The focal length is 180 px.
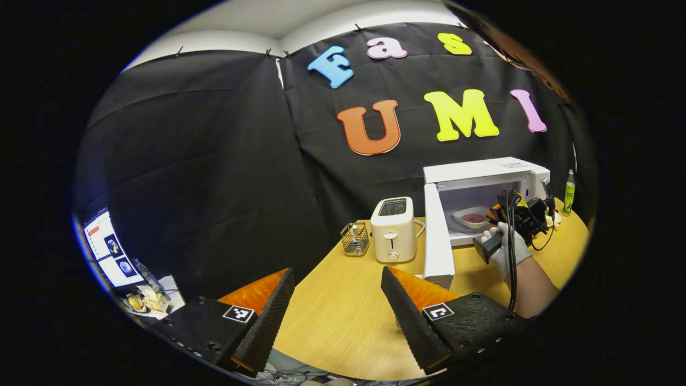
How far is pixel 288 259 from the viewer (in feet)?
2.69

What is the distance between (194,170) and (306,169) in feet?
1.91

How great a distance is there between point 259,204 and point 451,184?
0.75m

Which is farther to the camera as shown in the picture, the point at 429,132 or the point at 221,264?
the point at 429,132

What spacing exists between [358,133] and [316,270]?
2.321 feet

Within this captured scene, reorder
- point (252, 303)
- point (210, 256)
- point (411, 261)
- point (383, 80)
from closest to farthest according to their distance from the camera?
point (252, 303) → point (411, 261) → point (210, 256) → point (383, 80)

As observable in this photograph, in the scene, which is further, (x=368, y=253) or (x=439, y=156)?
(x=439, y=156)

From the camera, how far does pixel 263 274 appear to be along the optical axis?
0.71 metres

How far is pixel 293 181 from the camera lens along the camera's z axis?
86.3 cm

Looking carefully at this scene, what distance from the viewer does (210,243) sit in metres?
0.56

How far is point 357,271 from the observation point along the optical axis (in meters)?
0.47

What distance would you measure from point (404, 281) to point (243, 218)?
751mm

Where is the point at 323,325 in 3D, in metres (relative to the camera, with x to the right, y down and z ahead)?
(-0.042, 0.330, 0.278)

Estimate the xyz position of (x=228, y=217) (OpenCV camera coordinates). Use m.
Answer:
(-0.491, 0.118, 0.631)

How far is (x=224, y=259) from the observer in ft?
1.95

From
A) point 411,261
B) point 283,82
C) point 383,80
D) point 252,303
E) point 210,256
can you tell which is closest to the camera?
point 252,303

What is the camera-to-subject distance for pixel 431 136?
710 mm

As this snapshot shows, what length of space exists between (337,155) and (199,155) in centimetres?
66.4

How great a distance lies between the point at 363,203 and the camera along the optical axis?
902 mm

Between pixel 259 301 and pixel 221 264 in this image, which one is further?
pixel 221 264

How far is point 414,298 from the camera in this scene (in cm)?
8.6

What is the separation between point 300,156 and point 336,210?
0.39 metres

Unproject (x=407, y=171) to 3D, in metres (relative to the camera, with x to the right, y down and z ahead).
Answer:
(0.308, -0.119, 0.789)
